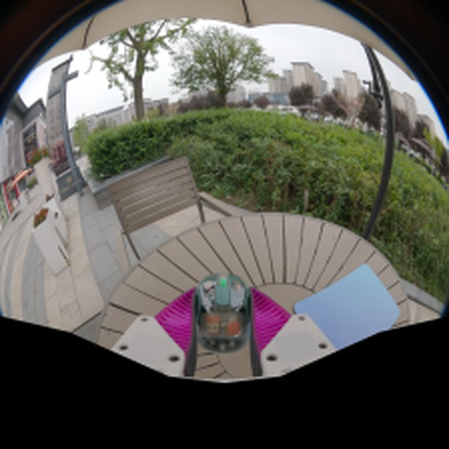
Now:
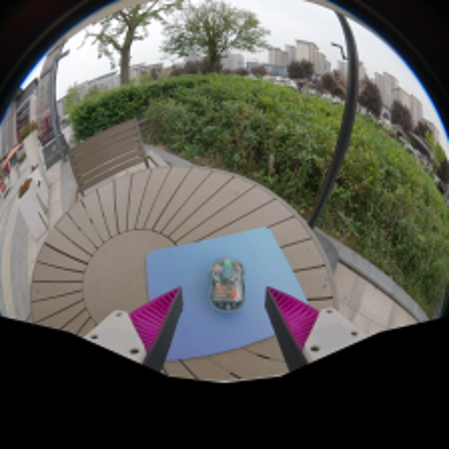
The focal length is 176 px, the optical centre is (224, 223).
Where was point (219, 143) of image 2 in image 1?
[251, 181]
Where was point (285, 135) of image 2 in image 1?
[317, 170]
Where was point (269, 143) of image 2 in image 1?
[302, 179]
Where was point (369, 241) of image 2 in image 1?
[396, 257]
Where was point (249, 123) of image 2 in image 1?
[281, 160]
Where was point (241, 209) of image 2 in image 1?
[344, 252]
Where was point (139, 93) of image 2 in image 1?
[159, 129]
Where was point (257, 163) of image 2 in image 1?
[291, 199]
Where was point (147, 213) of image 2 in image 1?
[268, 265]
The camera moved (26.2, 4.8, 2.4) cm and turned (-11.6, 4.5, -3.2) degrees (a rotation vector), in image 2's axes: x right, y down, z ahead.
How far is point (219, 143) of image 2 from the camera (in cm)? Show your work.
In image 1: (251, 181)
Lens distortion: too large to triangulate
Depth by eye ~ 181.9 cm
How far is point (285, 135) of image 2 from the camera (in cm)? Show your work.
In image 1: (317, 170)
Lens distortion: too large to triangulate
Depth by eye ~ 137.0 cm
